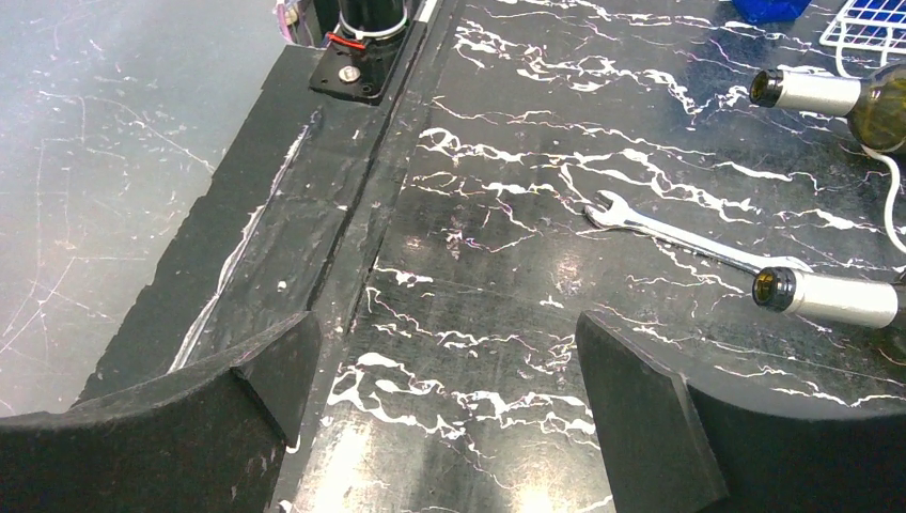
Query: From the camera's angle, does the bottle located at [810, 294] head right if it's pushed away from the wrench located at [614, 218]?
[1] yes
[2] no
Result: [1]
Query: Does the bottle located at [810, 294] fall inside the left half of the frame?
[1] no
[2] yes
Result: [1]
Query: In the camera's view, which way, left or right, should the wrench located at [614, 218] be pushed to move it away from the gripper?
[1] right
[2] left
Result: [1]
